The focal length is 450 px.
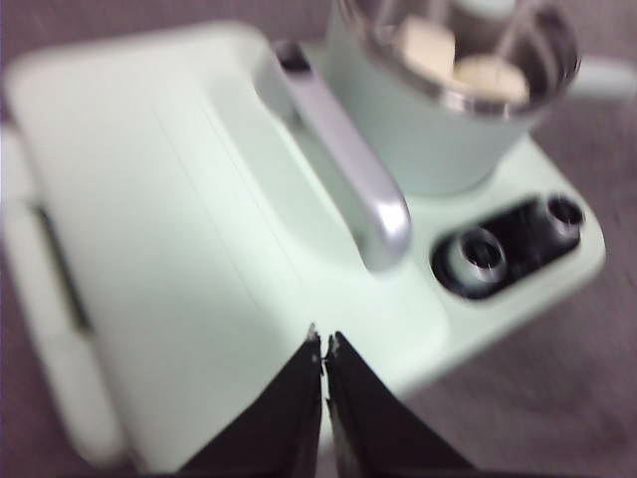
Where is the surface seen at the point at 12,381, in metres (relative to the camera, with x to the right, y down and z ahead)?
(-0.178, 0.081, 0.257)

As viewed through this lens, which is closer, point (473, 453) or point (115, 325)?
point (115, 325)

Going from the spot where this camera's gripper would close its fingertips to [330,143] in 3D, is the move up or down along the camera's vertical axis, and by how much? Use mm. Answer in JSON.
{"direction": "up", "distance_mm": 80}

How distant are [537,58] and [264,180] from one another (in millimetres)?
217

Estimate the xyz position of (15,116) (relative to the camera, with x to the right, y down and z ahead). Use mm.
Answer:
(-173, -69, 252)

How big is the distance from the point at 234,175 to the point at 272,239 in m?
0.046

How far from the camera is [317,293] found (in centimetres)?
23.2

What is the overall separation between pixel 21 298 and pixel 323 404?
0.508 ft

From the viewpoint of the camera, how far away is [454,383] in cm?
31.8

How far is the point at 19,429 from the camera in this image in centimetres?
24.7

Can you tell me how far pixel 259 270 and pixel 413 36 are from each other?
0.618 feet

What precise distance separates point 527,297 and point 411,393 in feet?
0.328

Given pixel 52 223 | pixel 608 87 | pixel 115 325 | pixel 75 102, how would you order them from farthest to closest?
pixel 608 87
pixel 75 102
pixel 52 223
pixel 115 325

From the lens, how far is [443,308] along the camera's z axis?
0.828 ft

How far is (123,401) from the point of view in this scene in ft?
0.625

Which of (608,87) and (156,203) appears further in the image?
(608,87)

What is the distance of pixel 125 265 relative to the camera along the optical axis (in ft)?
0.714

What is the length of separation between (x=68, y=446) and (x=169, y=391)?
0.338ft

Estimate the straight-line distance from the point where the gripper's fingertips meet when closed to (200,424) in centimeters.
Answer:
9.8

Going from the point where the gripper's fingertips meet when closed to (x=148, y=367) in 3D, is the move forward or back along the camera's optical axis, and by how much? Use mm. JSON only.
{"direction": "forward", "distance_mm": 73}

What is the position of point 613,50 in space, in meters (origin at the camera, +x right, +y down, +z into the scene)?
(0.379, -0.249, 0.596)

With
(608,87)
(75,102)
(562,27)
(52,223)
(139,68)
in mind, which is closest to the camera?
(52,223)

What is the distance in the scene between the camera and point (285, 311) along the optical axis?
0.223 meters

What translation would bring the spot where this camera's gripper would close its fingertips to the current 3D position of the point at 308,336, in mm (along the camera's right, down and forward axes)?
(-10, 18, 97)

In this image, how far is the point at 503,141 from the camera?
278 mm

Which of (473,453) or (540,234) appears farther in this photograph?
(540,234)

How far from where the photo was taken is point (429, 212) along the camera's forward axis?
31.6 centimetres
